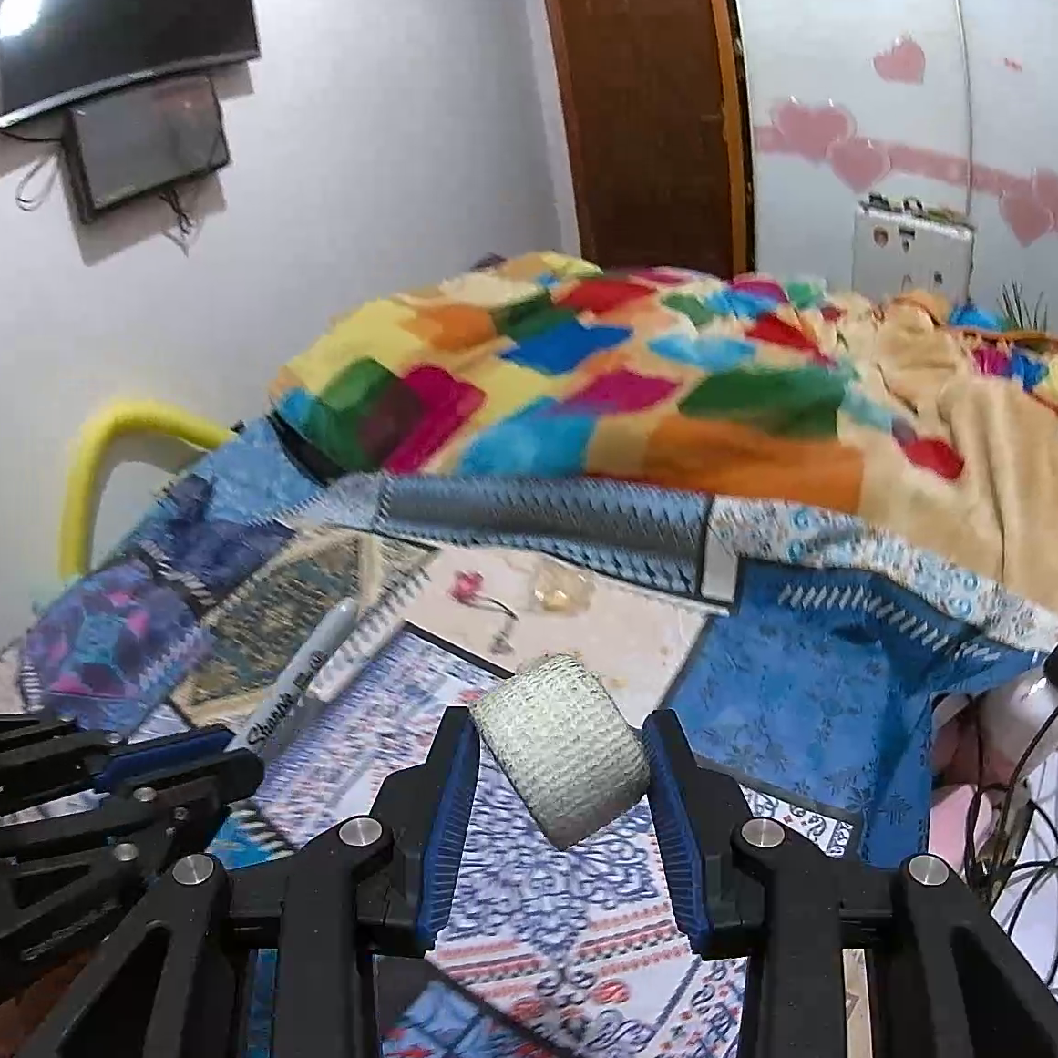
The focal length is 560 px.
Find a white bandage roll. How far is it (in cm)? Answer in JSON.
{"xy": [561, 752], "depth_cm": 11.1}
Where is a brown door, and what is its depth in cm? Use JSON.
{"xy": [643, 123], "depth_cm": 185.7}
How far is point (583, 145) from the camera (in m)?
2.048
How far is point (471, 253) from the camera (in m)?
1.912
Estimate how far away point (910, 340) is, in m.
0.716
